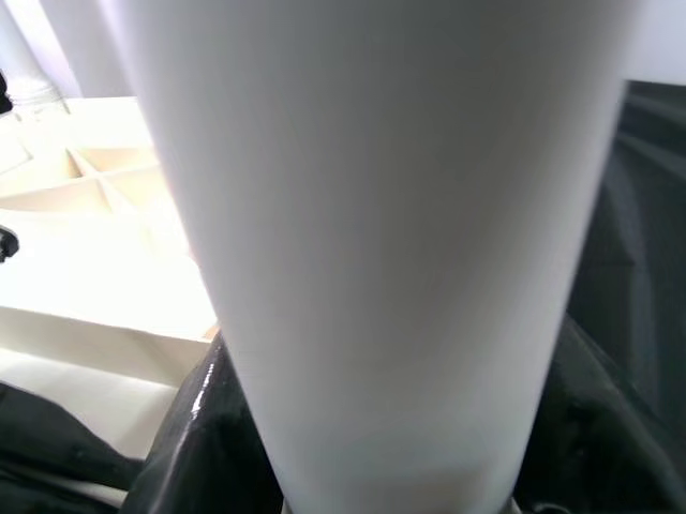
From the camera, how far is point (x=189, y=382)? 0.065m
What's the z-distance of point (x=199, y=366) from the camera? 0.068m
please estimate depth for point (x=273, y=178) 0.046m
